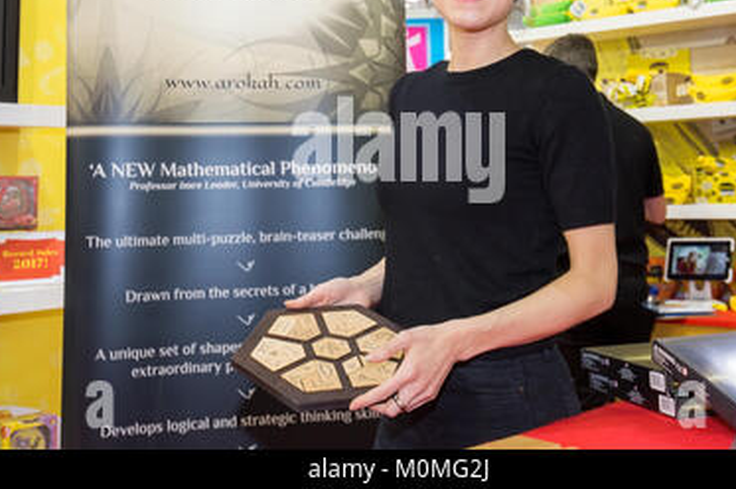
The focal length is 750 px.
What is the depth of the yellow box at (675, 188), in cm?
365.4
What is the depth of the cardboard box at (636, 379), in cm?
135.9
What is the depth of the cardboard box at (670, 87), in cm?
367.0
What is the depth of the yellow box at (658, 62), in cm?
398.2
